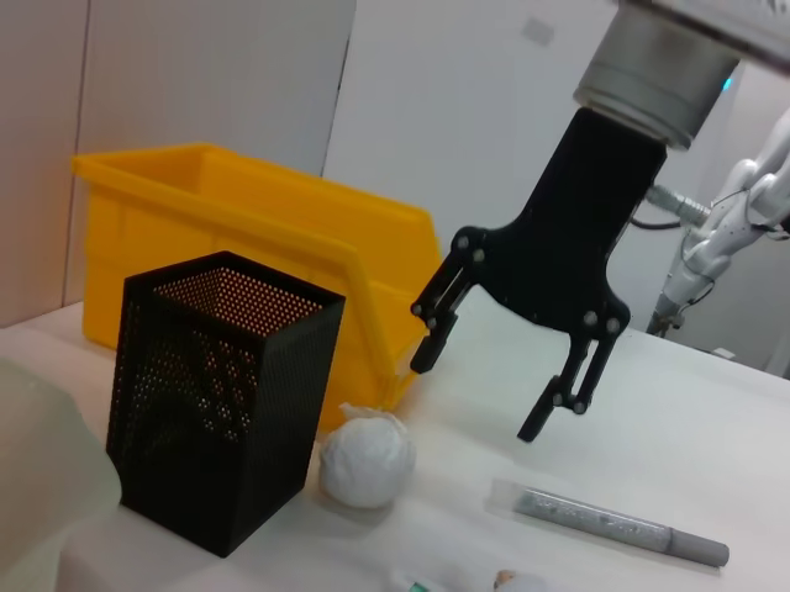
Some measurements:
The pen holder is roughly 100 mm across.
